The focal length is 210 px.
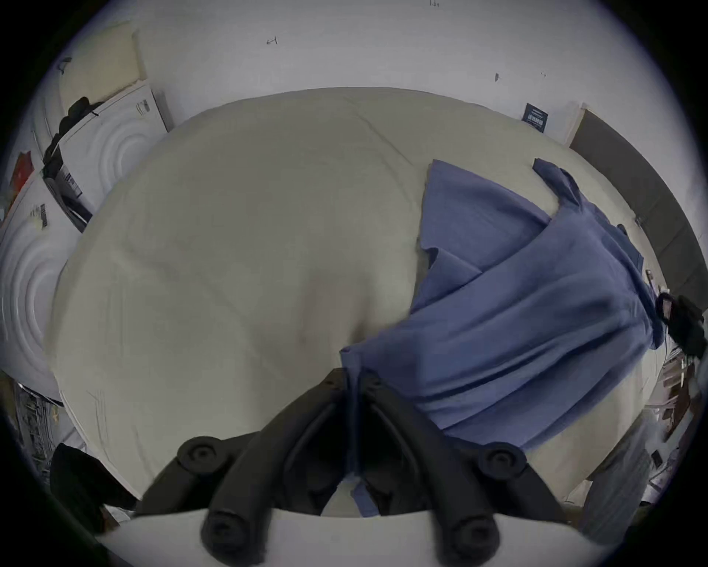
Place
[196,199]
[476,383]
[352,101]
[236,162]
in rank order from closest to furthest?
[476,383] → [196,199] → [236,162] → [352,101]

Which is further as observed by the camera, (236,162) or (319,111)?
(319,111)

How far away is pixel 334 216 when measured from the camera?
6.86 inches

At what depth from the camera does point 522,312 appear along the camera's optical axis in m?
0.153

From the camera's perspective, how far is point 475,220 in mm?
177

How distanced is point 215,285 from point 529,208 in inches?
12.66

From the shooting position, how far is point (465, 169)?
0.735ft

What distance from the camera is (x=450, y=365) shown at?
143 mm

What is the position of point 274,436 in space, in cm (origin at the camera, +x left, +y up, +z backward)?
(2.6, -4.9, -5.3)

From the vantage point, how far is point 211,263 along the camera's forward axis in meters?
0.153

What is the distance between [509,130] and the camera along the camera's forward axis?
0.400 meters

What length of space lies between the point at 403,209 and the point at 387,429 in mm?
171

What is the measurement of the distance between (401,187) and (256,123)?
15.38 inches

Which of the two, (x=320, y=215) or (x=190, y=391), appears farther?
(x=320, y=215)

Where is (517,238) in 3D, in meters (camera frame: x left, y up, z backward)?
(-0.168, 0.047, -0.171)

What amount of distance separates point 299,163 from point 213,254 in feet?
0.487

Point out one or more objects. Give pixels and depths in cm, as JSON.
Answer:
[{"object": "blue shirt", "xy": [517, 326], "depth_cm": 15.0}]

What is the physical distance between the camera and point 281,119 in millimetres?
329
